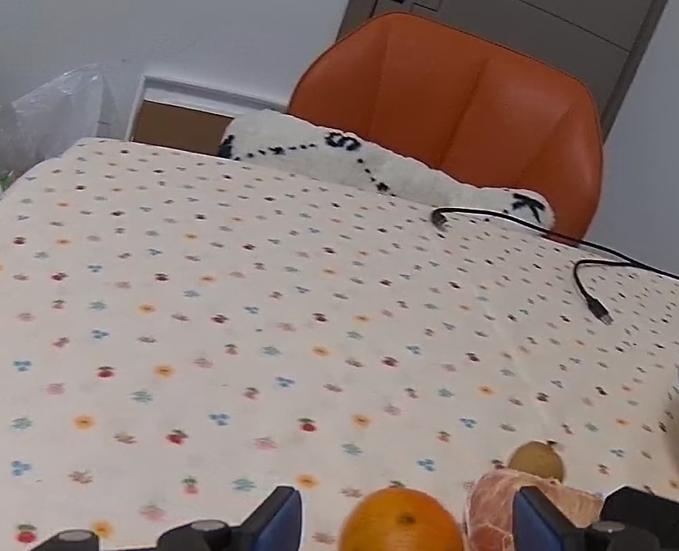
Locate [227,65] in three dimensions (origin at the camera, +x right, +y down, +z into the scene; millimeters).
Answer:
(-315, -580, 1589)

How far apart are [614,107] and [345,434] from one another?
5.826ft

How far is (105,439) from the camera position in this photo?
0.682 feet

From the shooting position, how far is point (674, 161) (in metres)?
1.41

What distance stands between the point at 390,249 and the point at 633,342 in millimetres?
196

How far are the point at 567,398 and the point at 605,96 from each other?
1.65 metres

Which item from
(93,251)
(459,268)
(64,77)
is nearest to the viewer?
(93,251)

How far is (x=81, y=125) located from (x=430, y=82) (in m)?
0.90

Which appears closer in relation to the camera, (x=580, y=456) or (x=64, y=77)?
(x=580, y=456)

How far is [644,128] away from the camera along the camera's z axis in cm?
155.8

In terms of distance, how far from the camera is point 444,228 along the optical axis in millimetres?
504

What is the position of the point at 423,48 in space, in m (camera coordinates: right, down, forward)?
(0.121, -0.354, 0.890)

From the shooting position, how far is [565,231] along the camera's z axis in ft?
2.64

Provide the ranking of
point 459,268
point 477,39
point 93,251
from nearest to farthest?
point 93,251
point 459,268
point 477,39

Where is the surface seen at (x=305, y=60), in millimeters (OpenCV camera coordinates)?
(-103, -591, 1601)

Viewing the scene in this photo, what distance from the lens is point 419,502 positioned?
0.579 ft

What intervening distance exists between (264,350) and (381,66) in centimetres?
70.1

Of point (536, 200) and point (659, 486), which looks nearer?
point (659, 486)

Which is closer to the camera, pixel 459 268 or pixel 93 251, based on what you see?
pixel 93 251

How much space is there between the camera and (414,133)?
2.984 ft

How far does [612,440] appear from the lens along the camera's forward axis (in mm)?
296

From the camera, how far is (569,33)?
5.210 ft

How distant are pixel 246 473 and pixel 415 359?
0.13 meters
